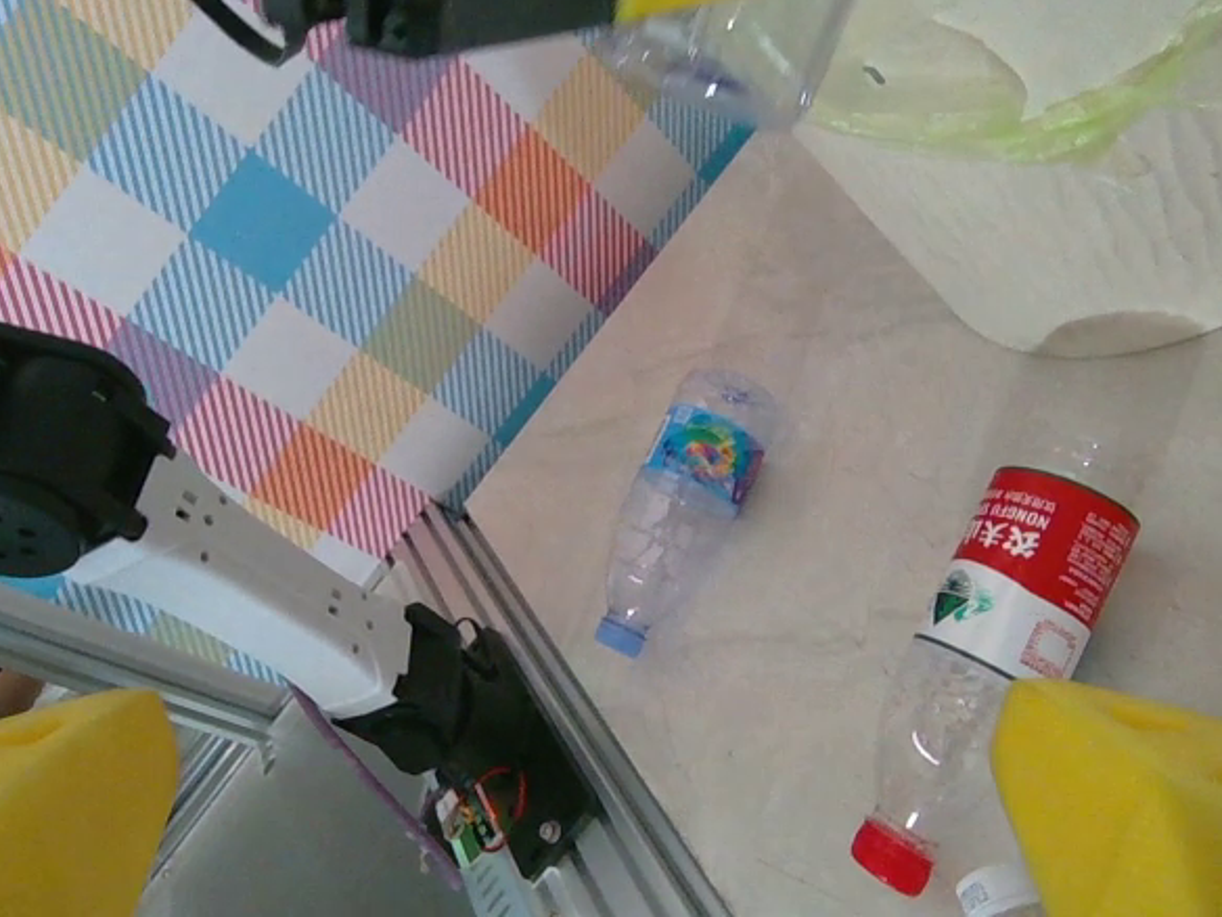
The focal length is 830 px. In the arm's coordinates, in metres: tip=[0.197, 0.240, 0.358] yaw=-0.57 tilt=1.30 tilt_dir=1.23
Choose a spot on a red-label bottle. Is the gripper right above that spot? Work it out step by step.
Red-label bottle: pixel (997, 624)
Spot straight below the gripper: below the picture
Offset right in the picture ≈ -0.008 m
Offset up in the picture ≈ 0.139 m
Picture right, in the arm's axes = (cos(yaw), sin(yaw)) = (cos(-0.57), sin(-0.57)) = (0.842, -0.540)
Picture up, in the arm's axes = (-sin(yaw), cos(yaw)) = (0.540, 0.842)
Move = offset right · picture right + offset up · picture up = -0.008 · (0.842, -0.540) + 0.139 · (0.540, 0.842) = (0.068, 0.121) m
New position = tip + move = (0.197, 0.240) + (0.068, 0.121) = (0.265, 0.361) m
Length of the move = √(0.068² + 0.121²) = 0.139 m
Lined up (within 0.02 m)? 0.139 ≥ 0.02, so no
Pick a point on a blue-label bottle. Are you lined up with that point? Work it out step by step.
Blue-label bottle: pixel (687, 499)
Spot straight below the gripper: below the picture
Offset right in the picture ≈ -0.156 m
Offset up in the picture ≈ 0.288 m
Picture right, in the arm's axes = (cos(yaw), sin(yaw)) = (cos(-0.57), sin(-0.57)) = (0.842, -0.540)
Picture up, in the arm's axes = (-sin(yaw), cos(yaw)) = (0.540, 0.842)
Move = offset right · picture right + offset up · picture up = -0.156 · (0.842, -0.540) + 0.288 · (0.540, 0.842) = (0.024, 0.327) m
New position = tip + move = (0.197, 0.240) + (0.024, 0.327) = (0.221, 0.567) m
Length of the move = √(0.024² + 0.327²) = 0.328 m
Lined up (within 0.02 m)? 0.328 ≥ 0.02, so no
